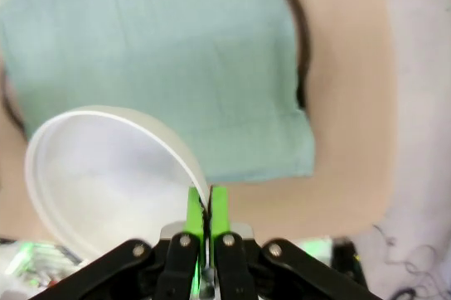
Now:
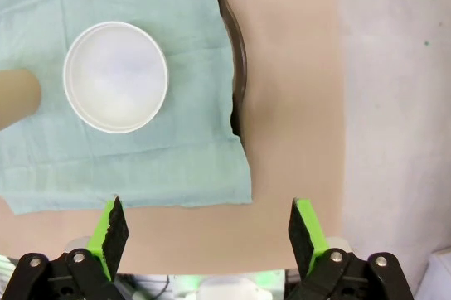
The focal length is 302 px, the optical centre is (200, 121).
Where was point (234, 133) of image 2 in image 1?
[299, 107]
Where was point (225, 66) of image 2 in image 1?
[289, 43]
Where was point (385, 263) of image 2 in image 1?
on the gripper
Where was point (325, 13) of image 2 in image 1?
out of view
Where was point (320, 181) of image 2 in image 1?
[375, 150]
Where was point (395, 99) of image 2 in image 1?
[423, 66]
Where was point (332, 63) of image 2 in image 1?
[385, 38]
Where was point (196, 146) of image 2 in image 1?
[260, 121]
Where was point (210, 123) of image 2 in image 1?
[274, 98]
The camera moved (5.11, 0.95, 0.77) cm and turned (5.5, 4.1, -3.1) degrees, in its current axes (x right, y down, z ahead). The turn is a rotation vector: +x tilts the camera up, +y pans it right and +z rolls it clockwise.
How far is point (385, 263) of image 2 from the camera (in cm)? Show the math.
Same point in image 1: it moves with the camera, so can't triangulate
Estimated depth ≈ 8.0 cm
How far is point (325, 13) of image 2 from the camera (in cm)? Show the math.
Same point in image 1: out of view, so can't triangulate
Estimated depth ≈ 30.7 cm
